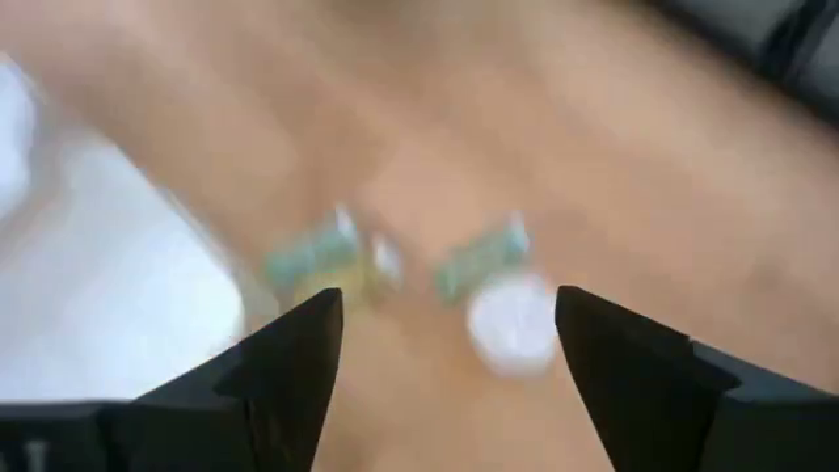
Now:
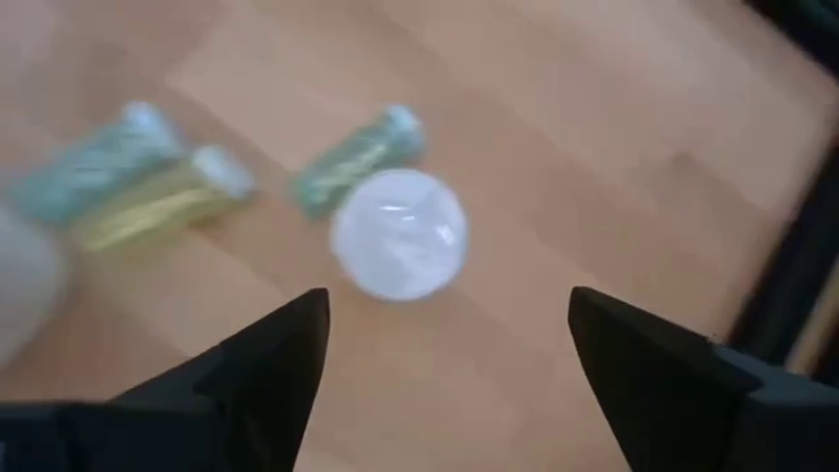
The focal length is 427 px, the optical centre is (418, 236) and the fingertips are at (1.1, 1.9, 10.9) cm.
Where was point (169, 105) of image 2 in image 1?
[354, 210]
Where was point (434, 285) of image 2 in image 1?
[540, 363]
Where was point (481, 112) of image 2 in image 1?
[580, 223]
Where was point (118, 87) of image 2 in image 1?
[323, 196]
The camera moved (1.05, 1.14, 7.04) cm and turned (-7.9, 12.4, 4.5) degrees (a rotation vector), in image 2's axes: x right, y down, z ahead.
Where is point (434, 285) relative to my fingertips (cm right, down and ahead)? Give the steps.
In image 1: (540, 363)
Lens distortion: small
Without the rotation = (540, 363) rotated by (7.9, -12.4, -4.5) degrees = (449, 292)
Shift in x = 449 - 434 = 15 px
Pixels from centre = 449 - 418 = 31 px
Depth = (focal length * move right - pixels from centre * move ahead) / shift = (427 * 1.05 - 31 * 7.04) / 15 = (448.35 - 218.24) / 15 = 230.11 / 15 = 15.3 cm
Right of the camera = (x - centre x) * depth / focal length = (434 - 418) * 15.3 / 427 = 0.6 cm
Down from the camera = (y - centre y) * depth / focal length = (285 - 236) * 15.3 / 427 = 1.8 cm
Offset = (right, down, depth) - fingertips = (0.6, 1.8, 15.3) - (1.1, 1.9, 10.9) = (-0.5, -0.1, 4.4) cm
Would closing now pinch that exact spot? no
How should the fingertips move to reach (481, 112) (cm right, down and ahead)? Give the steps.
In image 1: (580, 223)
Lens distortion: small
Without the rotation = (580, 223) rotated by (7.9, -12.4, -4.5) degrees = (479, 157)
Shift in y = 157 - 112 = 45 px
Pixels from centre = 157 - 236 = -79 px
Depth = (focal length * move down - pixels from centre * move ahead) / shift = (427 * 1.14 - (-79) * 7.04) / 45 = (486.78 - (-556.16)) / 45 = 1042.94 / 45 = 23.2 cm
Right of the camera = (x - centre x) * depth / focal length = (481 - 418) * 23.2 / 427 = 3.4 cm
Down from the camera = (y - centre y) * depth / focal length = (112 - 236) * 23.2 / 427 = -6.7 cm
Offset = (right, down, depth) - fingertips = (3.4, -6.7, 23.2) - (1.1, 1.9, 10.9) = (2.3, -8.6, 12.3) cm
Would closing now pinch that exact spot? no
